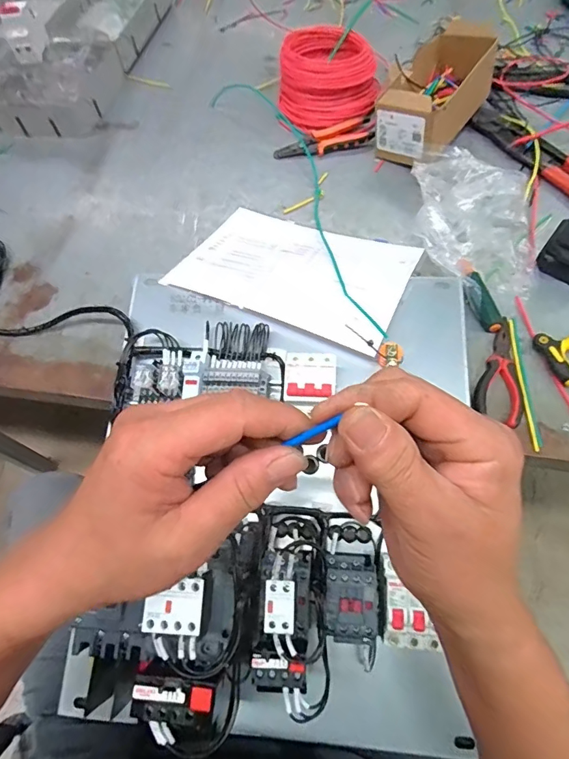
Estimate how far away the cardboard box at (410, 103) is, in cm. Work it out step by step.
Edge pixels: (488, 27), (380, 159)
Actual span ≈ 28.1 cm
Span in the image = √((488 − 380)² + (159 − 27)²) = 171 px
Focal length ≈ 450 px
Distance from the camera = focal length × actual span ÷ span in the image = 450 × 28.1 ÷ 171 = 73.9 cm
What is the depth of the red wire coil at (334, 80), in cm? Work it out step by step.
Edge pixels: (321, 25), (321, 130)
Actual span ≈ 19.0 cm
Span in the image = 130 − 25 = 105 px
Distance from the camera = focal length × actual span ÷ span in the image = 450 × 19.0 ÷ 105 = 81.4 cm
